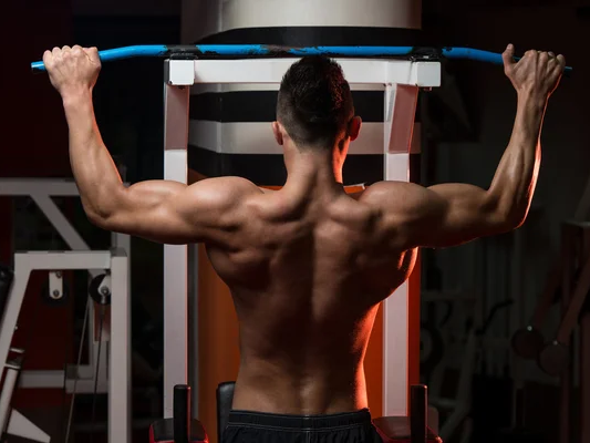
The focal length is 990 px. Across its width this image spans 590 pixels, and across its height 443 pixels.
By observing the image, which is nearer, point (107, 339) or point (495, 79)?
point (107, 339)

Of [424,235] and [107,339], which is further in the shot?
[107,339]

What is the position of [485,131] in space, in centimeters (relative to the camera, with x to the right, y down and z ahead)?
(97, -46, 505)

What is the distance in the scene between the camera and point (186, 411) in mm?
2366

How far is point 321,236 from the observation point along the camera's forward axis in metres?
2.15

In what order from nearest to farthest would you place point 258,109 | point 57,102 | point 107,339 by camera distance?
point 258,109 → point 107,339 → point 57,102

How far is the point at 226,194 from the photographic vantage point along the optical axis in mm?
2121

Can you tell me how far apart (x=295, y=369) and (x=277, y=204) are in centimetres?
40

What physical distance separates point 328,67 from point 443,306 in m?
3.26

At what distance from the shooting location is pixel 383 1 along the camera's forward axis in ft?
10.6

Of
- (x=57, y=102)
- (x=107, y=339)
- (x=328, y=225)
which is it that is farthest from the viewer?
(x=57, y=102)

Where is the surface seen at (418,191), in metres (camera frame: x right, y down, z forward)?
(0.27, -0.07, 2.19)

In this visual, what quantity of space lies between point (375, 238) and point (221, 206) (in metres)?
0.34

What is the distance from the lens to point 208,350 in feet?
11.8

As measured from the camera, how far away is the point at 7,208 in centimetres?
488

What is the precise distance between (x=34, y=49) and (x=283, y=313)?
3.05 meters

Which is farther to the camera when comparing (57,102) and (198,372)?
(57,102)

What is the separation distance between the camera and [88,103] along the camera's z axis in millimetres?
2198

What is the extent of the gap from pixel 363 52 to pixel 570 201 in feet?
9.86

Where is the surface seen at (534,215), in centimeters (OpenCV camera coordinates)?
(126, -3, 523)

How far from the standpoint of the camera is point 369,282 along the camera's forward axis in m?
2.22

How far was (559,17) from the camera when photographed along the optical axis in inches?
197

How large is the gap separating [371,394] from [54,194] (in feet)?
5.29
